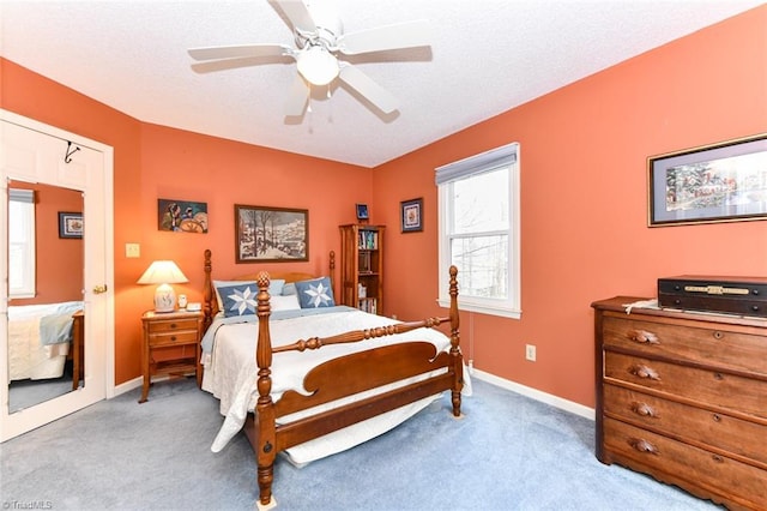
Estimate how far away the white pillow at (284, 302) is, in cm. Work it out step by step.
Opposite edges: (270, 304), (298, 301)
Physical size ~ 31.0 cm
Size in the image = sqrt((298 - 270)**2 + (304 - 301)**2) = 28 px
Focal length ~ 320 px
Depth = focal length * physical size / size in the image = 320 * 31.0 / 28 = 354.3 cm
